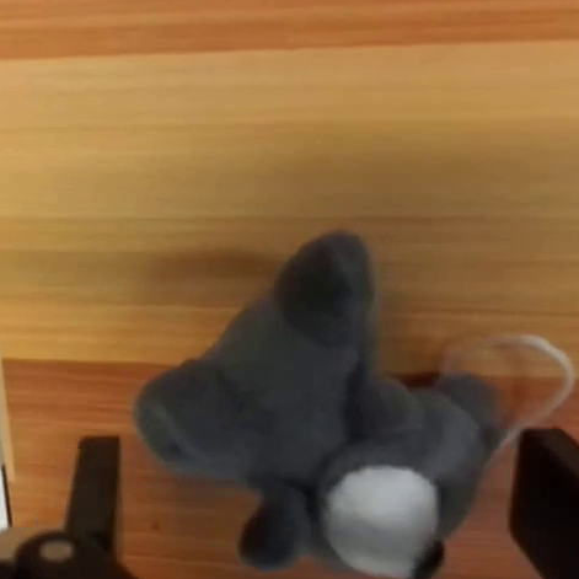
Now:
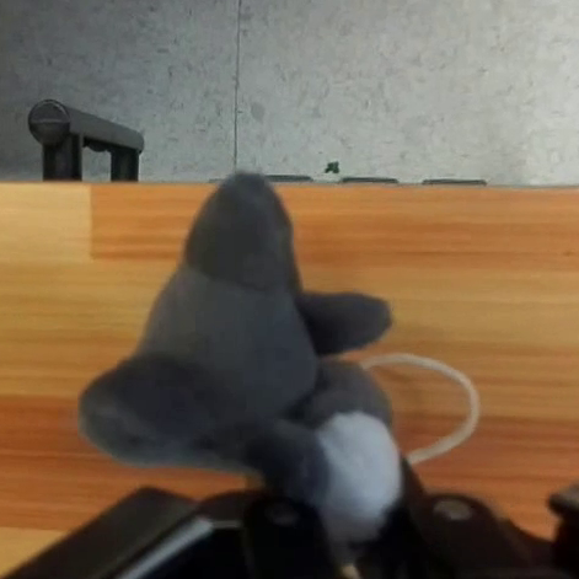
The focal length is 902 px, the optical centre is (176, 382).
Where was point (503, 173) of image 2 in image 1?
out of view
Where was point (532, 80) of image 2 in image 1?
out of view
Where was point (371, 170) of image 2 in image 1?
out of view
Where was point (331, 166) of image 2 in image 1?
out of view
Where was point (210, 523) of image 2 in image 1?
on the gripper
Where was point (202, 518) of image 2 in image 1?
on the gripper
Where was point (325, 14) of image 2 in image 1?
out of view
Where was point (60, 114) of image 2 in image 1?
out of view
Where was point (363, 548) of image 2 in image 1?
on the gripper
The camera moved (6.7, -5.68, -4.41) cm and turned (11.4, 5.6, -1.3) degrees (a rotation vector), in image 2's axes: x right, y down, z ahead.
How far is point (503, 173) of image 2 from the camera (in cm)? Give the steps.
Match in image 1: out of view, so can't triangulate
Depth by eye ≈ 73.0 cm
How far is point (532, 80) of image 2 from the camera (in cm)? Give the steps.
Match in image 1: out of view, so can't triangulate
Depth by eye ≈ 71.1 cm
